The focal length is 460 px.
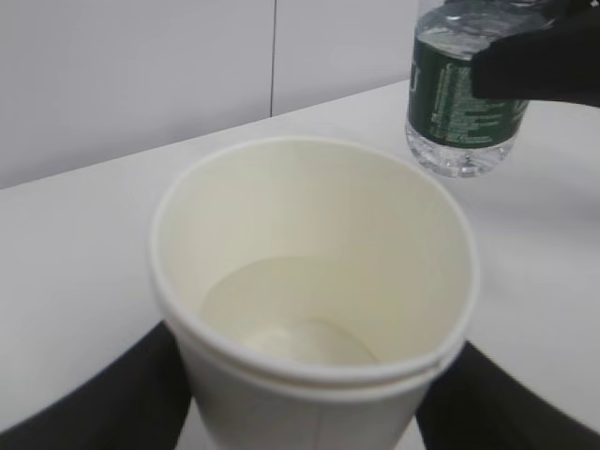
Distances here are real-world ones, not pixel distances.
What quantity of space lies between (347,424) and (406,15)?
569 millimetres

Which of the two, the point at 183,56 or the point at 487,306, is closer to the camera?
the point at 487,306

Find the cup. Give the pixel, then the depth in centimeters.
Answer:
(315, 301), 14.5 centimeters

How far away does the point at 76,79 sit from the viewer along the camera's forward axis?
1.069 feet

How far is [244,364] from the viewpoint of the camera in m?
0.072

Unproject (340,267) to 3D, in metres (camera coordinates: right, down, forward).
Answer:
(0.012, 0.017, 0.136)

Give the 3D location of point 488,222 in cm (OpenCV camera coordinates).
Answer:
(13.3, 0.9, 32.8)

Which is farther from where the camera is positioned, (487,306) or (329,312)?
(487,306)

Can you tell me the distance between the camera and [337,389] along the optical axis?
7.1 centimetres

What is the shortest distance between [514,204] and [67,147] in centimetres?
33.8

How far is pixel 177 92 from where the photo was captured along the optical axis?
39.1 cm

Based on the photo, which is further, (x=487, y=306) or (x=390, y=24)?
(x=390, y=24)

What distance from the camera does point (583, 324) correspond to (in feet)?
0.814

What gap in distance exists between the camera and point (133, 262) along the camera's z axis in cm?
25.5

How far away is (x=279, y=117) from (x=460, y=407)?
0.401 metres

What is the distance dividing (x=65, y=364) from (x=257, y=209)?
0.431 ft

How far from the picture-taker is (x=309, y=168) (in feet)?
0.404

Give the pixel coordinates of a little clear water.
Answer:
(282, 318)

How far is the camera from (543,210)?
0.351 meters
